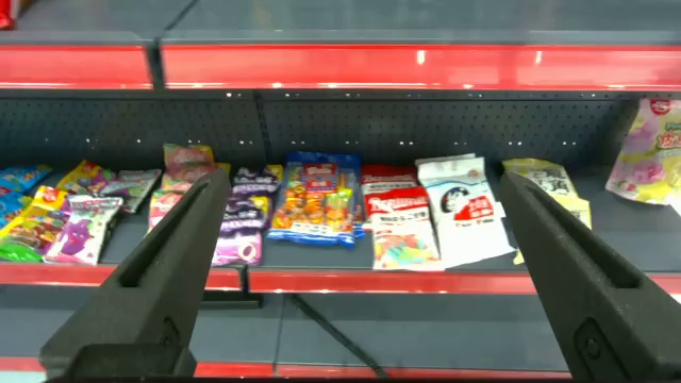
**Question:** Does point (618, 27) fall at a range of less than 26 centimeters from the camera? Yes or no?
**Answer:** No

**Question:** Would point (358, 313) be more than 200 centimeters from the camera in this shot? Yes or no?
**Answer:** No

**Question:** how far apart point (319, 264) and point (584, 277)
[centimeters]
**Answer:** 56.2 centimeters

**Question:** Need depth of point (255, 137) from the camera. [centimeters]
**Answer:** 76.7 centimeters

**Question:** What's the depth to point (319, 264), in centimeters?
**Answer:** 62.8 centimeters

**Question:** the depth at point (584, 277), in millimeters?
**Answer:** 82 millimeters

